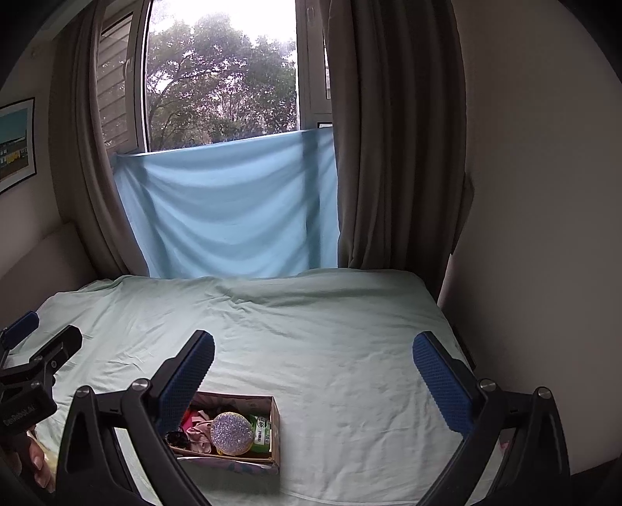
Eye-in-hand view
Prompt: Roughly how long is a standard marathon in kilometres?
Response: About 42 kilometres

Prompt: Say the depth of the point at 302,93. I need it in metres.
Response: 0.86

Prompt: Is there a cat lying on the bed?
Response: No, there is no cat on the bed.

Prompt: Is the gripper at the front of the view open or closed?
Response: It is open.

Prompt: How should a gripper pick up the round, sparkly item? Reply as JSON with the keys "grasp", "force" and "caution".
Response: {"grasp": "from above, with one finger on each side of the round item", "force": "gentle", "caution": "avoid catching the things packed around it"}

